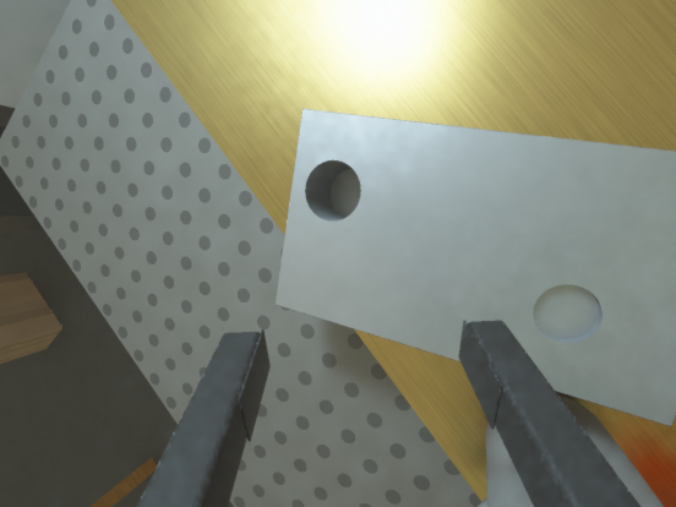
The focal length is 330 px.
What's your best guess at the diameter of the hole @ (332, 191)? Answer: 1.3 in.
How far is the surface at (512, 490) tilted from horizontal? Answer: 88°.
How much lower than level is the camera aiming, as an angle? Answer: 68°.
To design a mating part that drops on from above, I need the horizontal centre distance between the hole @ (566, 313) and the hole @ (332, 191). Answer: 5.2 in.
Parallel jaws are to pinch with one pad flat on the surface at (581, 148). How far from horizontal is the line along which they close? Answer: 90°.
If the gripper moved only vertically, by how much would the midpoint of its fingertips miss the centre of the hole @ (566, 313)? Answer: 3.2 in.
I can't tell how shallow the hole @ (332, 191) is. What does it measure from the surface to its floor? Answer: 1.5 in.
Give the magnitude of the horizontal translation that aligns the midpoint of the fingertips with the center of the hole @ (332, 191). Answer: 2.8 in.
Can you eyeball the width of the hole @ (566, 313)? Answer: 1.1 in.
